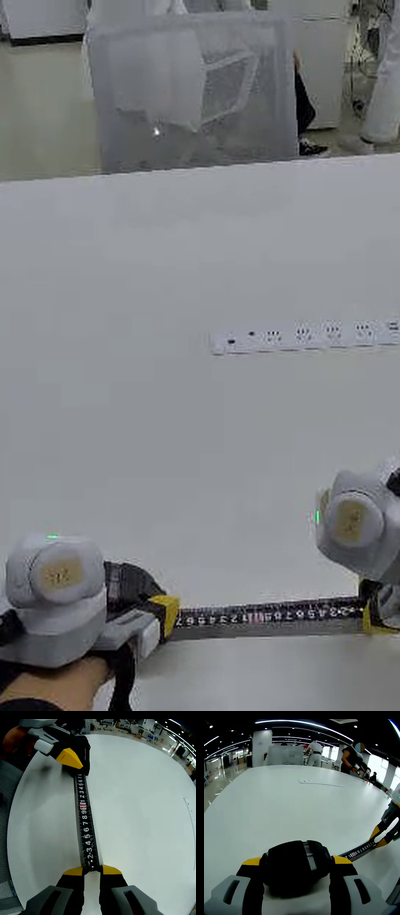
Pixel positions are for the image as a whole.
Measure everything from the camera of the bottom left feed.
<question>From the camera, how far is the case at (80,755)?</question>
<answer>About 13.1 cm</answer>
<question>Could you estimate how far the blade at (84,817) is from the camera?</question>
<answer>About 12.5 cm</answer>
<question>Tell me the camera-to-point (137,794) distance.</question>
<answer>About 16.7 cm</answer>
